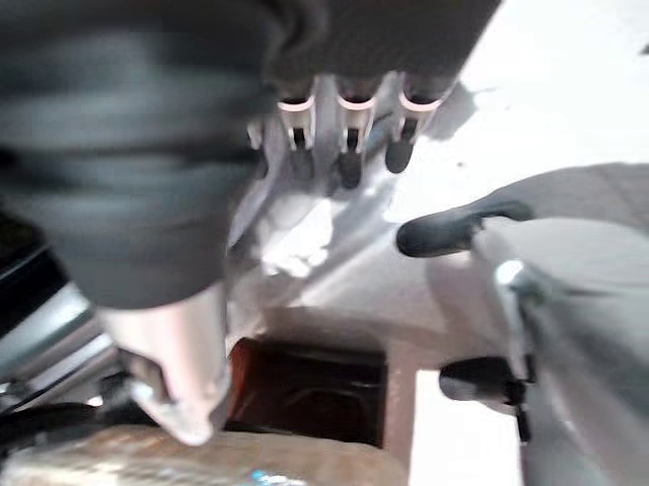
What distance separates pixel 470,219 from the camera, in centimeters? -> 50cm
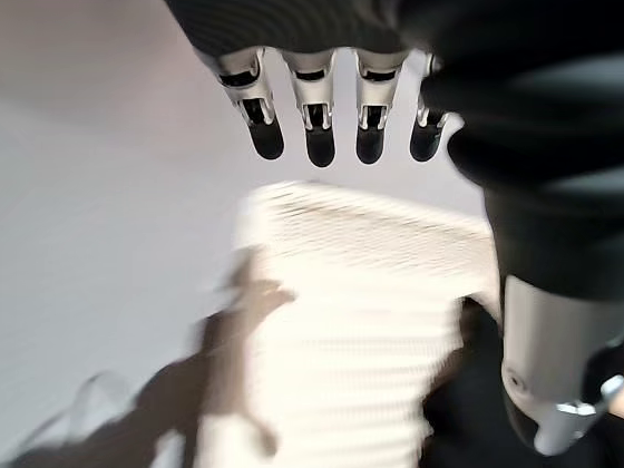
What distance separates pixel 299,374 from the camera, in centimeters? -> 30cm
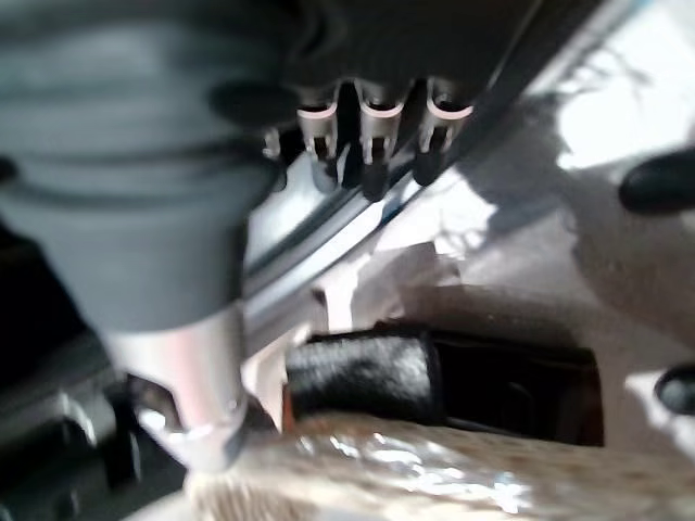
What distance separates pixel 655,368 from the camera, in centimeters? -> 49cm
